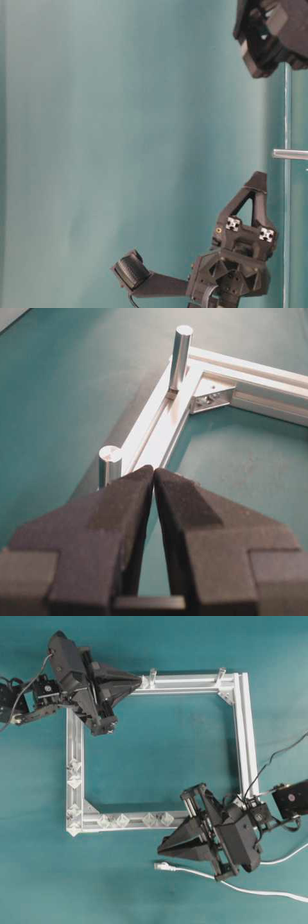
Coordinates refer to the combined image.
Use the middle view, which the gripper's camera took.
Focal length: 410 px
[INFO] farther target (the point at [305, 477], the metal post at [110, 464]): The point at [305, 477]
[INFO] farther target (the point at [70, 325], the point at [226, 378]): The point at [70, 325]
[INFO] farther target (the point at [250, 396], the point at [207, 507]): The point at [250, 396]
[INFO] farther target (the point at [206, 522], the point at [230, 454]): The point at [230, 454]
[INFO] point-to-point distance the point at [305, 477]–the metal post at [110, 464]: 17.9 centimetres
